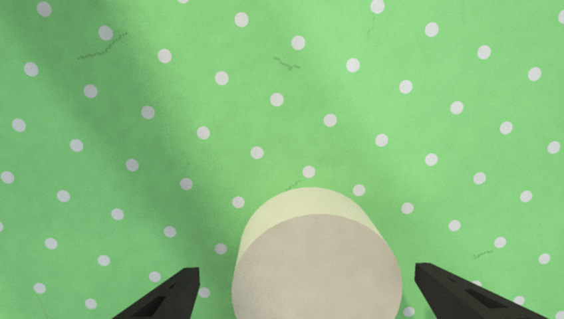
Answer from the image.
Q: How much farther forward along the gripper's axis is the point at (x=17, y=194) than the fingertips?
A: approximately 2.0 centimetres
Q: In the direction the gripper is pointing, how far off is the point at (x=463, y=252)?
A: approximately 2.0 centimetres
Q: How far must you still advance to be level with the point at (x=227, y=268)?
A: approximately 2.0 centimetres
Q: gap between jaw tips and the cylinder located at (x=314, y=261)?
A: approximately 0.8 centimetres
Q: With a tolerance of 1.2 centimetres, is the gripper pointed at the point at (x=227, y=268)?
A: nope
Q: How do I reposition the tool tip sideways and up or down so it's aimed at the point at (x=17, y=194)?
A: 9.6 centimetres to the left; 2.0 centimetres up
